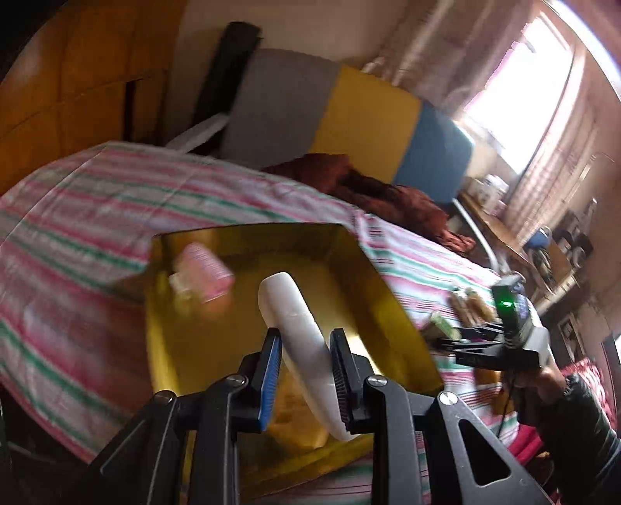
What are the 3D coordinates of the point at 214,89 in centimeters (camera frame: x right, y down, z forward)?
(-39.3, -78.8, 75.7)

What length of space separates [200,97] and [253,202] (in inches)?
33.64

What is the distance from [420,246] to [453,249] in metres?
0.184

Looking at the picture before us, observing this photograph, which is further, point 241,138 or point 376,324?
point 241,138

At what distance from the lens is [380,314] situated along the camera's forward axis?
30.7 centimetres

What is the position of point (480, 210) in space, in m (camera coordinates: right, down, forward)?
(1.022, -0.355, 1.084)

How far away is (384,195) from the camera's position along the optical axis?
24.52 inches

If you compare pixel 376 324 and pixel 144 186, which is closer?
pixel 376 324

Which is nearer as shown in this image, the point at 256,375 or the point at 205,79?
the point at 256,375

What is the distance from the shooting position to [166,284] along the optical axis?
0.832 feet

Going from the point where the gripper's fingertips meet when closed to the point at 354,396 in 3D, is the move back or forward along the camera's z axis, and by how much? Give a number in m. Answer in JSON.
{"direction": "back", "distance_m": 0.058}

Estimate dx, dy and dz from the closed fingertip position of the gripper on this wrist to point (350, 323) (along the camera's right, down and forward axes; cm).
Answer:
(5.9, 3.3, 17.3)

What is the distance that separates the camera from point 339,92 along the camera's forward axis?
752 millimetres

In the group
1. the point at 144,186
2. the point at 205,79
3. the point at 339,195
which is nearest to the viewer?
the point at 144,186

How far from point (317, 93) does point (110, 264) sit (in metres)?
0.917

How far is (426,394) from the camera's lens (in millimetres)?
233

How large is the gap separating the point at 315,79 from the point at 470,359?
1.014m

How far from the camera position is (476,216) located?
40.28 inches

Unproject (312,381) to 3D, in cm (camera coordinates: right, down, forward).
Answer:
(0.4, 5.5, 11.0)

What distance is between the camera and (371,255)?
428mm

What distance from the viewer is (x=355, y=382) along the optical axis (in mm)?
79

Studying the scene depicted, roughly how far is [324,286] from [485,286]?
52.4 centimetres

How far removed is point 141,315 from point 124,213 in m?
0.203

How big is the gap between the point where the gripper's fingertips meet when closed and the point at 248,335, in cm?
14.0

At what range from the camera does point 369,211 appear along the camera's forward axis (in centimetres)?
58.1

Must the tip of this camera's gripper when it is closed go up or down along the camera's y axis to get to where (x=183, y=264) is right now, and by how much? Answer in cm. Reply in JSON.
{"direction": "up", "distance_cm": 4.3}

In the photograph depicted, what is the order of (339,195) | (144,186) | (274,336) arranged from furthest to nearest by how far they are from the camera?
(339,195) → (144,186) → (274,336)
